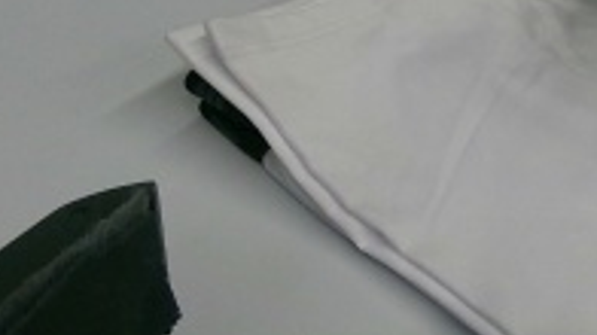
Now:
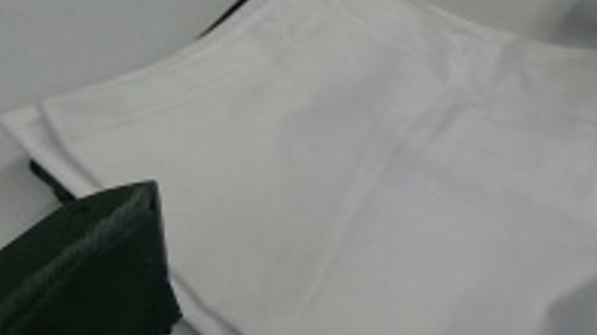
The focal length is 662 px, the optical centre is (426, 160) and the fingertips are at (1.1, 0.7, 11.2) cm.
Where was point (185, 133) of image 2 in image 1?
[317, 64]
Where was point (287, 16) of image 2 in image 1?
out of view
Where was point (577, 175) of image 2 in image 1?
out of view
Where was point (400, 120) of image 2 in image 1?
[499, 68]
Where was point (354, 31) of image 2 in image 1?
out of view
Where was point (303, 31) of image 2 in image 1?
out of view
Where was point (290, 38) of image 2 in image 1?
out of view
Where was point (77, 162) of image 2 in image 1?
[236, 77]
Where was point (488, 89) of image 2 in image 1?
[574, 48]
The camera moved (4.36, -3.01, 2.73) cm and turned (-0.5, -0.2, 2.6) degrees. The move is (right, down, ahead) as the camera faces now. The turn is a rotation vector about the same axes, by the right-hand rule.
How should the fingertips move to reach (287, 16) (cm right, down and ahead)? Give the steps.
Match in image 1: out of view, so can't triangulate
Estimated depth ≈ 30.6 cm
Right of the camera = (x - centre x) · depth / focal length = (287 - 426) · 30.6 / 662 = -6.4 cm
Down from the camera = (y - centre y) · depth / focal length = (16 - 160) · 30.6 / 662 = -6.7 cm
Offset = (right, down, depth) - fingertips = (-6.4, -6.7, 30.6) - (1.1, 0.7, 11.2) = (-7.5, -7.4, 19.4) cm
Between the fingers? no
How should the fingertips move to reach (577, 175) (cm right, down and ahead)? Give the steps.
Match in image 1: out of view, so can't triangulate
Estimated depth ≈ 27.9 cm
Right of the camera = (x - centre x) · depth / focal length = (577 - 426) · 27.9 / 662 = 6.4 cm
Down from the camera = (y - centre y) · depth / focal length = (175 - 160) · 27.9 / 662 = 0.6 cm
Offset = (right, down, depth) - fingertips = (6.4, 0.6, 27.9) - (1.1, 0.7, 11.2) = (5.3, -0.1, 16.7) cm
Between the fingers? no
